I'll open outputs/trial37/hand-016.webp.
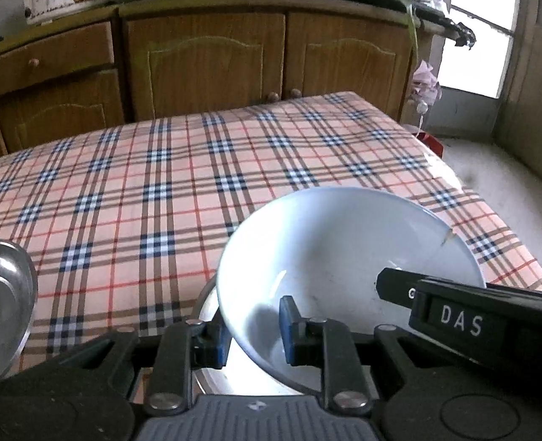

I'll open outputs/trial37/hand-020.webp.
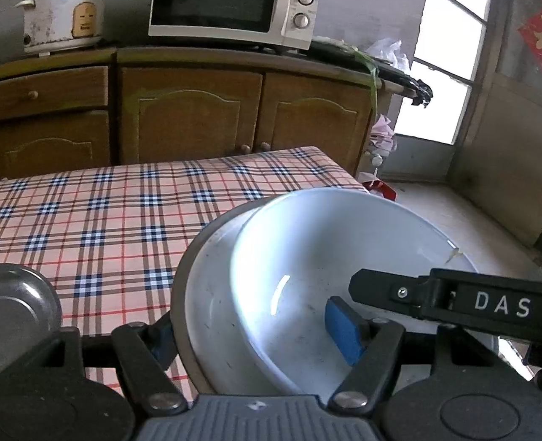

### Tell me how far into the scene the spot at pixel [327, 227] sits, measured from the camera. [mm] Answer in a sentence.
The camera's distance to the spot at pixel [327, 227] comes out to 165 millimetres.

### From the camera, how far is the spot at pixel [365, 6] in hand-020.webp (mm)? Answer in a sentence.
The depth at the spot at pixel [365, 6] in hand-020.webp is 1161 millimetres.

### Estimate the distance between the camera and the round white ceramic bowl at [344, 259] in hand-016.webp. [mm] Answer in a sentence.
The distance from the camera to the round white ceramic bowl at [344, 259] in hand-016.webp is 182 millimetres.

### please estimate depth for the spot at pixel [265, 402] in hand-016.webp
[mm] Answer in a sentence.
The depth of the spot at pixel [265, 402] in hand-016.webp is 59 millimetres.

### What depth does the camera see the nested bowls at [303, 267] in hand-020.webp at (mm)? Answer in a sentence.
The distance from the camera to the nested bowls at [303, 267] in hand-020.webp is 160 millimetres.

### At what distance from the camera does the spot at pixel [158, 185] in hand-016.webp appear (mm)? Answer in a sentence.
The camera is separated from the spot at pixel [158, 185] in hand-016.webp by 412 millimetres.

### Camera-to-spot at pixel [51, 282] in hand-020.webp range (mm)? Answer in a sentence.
The distance between the lens and the spot at pixel [51, 282] in hand-020.webp is 349 millimetres.

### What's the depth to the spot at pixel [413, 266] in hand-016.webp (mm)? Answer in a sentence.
The depth of the spot at pixel [413, 266] in hand-016.webp is 166 millimetres.

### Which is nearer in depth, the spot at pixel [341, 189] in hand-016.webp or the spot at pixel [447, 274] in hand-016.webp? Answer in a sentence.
In the depth comparison of the spot at pixel [341, 189] in hand-016.webp and the spot at pixel [447, 274] in hand-016.webp, the closer one is the spot at pixel [447, 274] in hand-016.webp.

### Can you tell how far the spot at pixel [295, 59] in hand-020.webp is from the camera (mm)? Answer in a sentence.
From the look of it, the spot at pixel [295, 59] in hand-020.webp is 774 millimetres from the camera.

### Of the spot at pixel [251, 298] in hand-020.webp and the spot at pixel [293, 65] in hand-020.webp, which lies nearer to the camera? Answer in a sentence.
Out of the spot at pixel [251, 298] in hand-020.webp and the spot at pixel [293, 65] in hand-020.webp, closest to the camera is the spot at pixel [251, 298] in hand-020.webp.

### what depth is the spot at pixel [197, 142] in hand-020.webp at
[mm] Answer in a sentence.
The distance from the camera to the spot at pixel [197, 142] in hand-020.webp is 815 millimetres.

